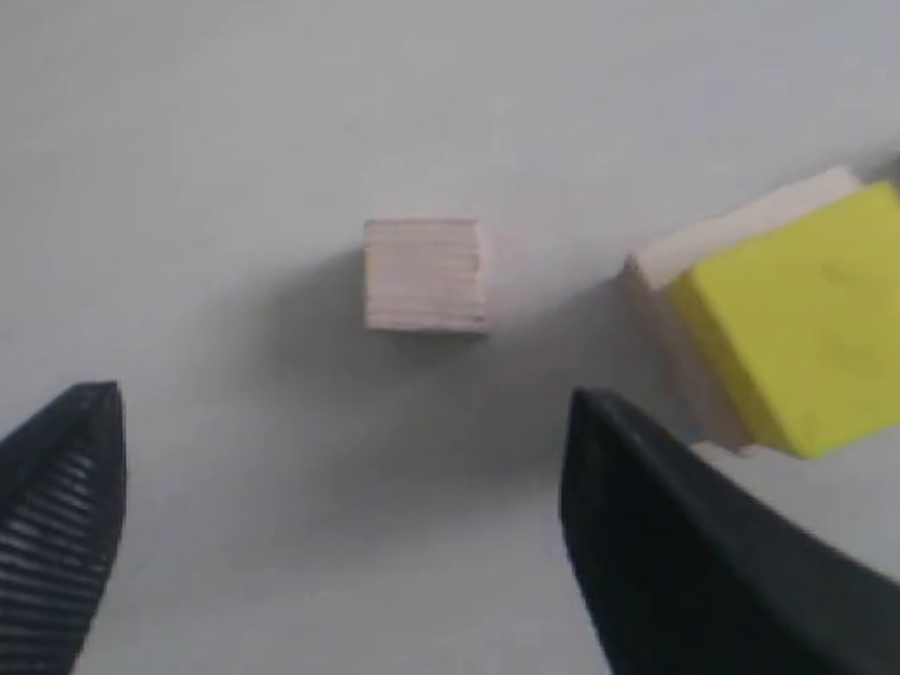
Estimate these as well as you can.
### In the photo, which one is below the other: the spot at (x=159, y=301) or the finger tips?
the finger tips

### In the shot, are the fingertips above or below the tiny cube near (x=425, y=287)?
below

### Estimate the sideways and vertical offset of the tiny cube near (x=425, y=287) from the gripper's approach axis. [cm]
3.3 centimetres to the right, then 8.0 centimetres down

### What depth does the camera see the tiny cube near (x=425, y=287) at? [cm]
35.8 centimetres

